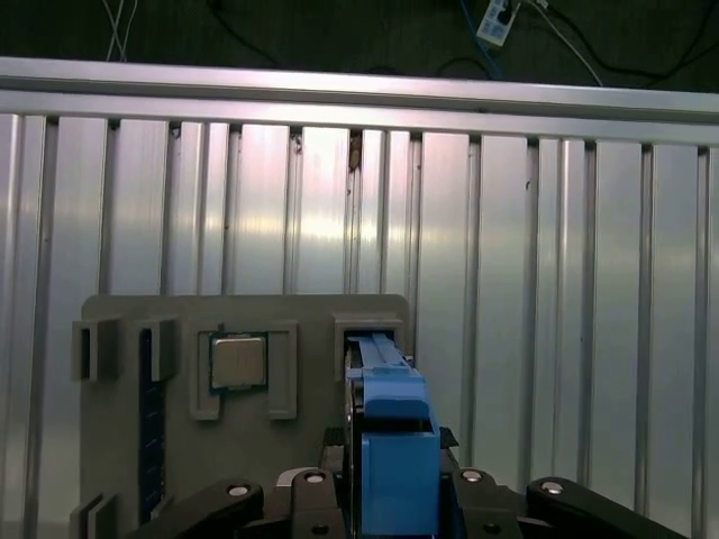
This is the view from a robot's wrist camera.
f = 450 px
i need the depth for point (97, 509)
a. 7.1 inches
b. 10.2 inches
c. 14.7 inches
b.

Report the point-to-point distance between point (97, 509) and point (311, 385).
a. 5.7 inches
b. 3.0 inches
a.

Is it the case that point (254, 54) is closer to the camera than point (311, 385)?
a. Yes
b. No
b.

How far does point (561, 171) lie from the point of view of this shot?
a. 7.1 inches
b. 4.2 inches
c. 11.9 inches
c.

